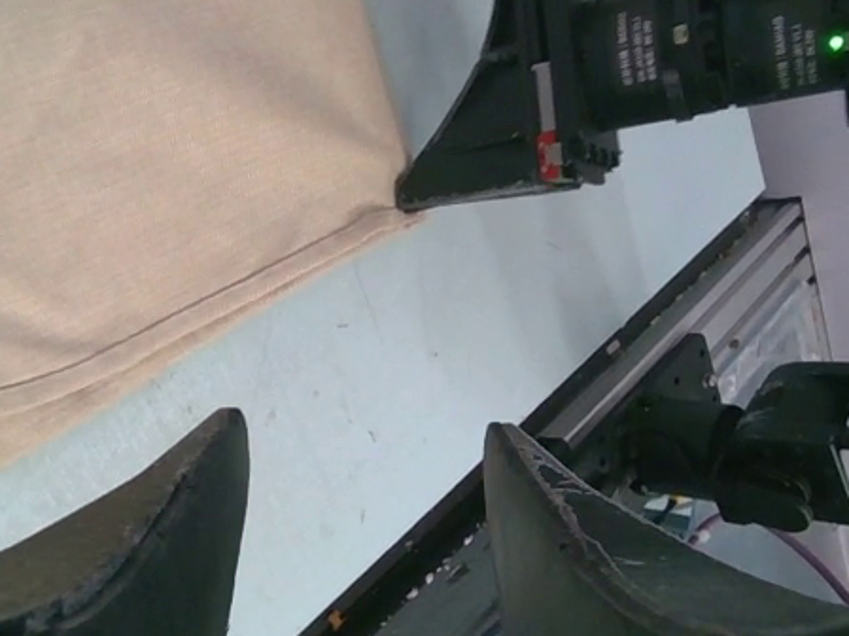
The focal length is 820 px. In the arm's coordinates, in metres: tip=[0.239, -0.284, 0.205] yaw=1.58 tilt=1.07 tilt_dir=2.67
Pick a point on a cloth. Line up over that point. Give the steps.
Cloth: at (57, 76)
Going straight down, the gripper lands at: (24, 395)
Error right in the picture ≈ 0.011 m
Error up in the picture ≈ 0.120 m
Picture right, in the arm's axes = (cos(yaw), sin(yaw)) = (cos(1.58), sin(1.58)) = (-0.009, 1.000)
Picture up, in the arm's axes = (-sin(yaw), cos(yaw)) = (-1.000, -0.009)
Move = error right * picture right + error up * picture up = 0.011 * (-0.009, 1.000) + 0.120 * (-1.000, -0.009) = (-0.120, 0.010) m
New position = tip + move = (0.239, -0.284) + (-0.120, 0.010) = (0.119, -0.274) m
Distance to move = sqrt((-0.120)^2 + 0.010^2) = 0.120 m
Already lined up (within 0.02 m)? 0.120 >= 0.02, so no
